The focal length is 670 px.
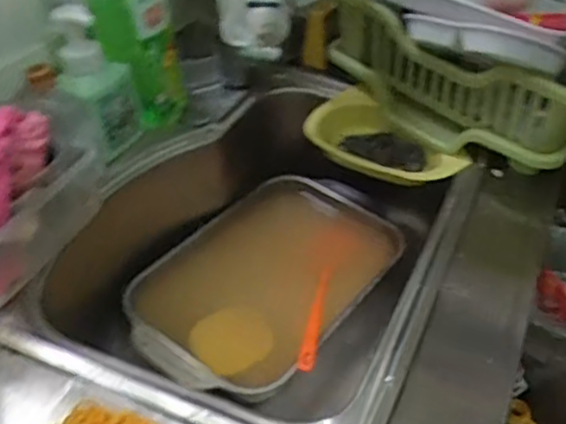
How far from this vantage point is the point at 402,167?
90.5cm

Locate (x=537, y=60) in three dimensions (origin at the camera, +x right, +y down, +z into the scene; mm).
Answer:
(293, -174, 739)

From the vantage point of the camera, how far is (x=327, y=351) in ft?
2.917

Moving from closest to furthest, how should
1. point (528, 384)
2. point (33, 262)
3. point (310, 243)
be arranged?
point (33, 262) < point (310, 243) < point (528, 384)

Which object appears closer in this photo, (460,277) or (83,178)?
(83,178)

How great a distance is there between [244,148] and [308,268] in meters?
0.233

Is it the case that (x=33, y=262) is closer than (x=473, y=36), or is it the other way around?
(x=33, y=262)

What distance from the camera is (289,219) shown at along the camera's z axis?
0.962 metres

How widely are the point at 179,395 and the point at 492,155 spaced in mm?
504

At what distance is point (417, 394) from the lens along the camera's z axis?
1.518m

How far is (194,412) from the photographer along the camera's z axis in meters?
0.602

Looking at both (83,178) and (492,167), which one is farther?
(492,167)

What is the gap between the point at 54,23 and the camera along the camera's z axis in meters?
0.790

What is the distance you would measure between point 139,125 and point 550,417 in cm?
97.8

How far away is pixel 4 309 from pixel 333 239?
43.4 centimetres

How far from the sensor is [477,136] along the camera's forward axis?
2.815 ft

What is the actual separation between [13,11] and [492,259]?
651 millimetres

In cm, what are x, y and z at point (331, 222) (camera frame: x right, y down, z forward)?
(7.0, 1.5, 96.4)

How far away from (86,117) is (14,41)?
0.118 metres

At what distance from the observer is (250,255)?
960mm

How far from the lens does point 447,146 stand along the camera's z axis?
89.6 cm

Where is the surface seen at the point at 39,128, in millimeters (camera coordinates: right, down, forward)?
(-238, -83, 691)

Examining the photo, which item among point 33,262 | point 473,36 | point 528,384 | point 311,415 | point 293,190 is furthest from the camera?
point 528,384
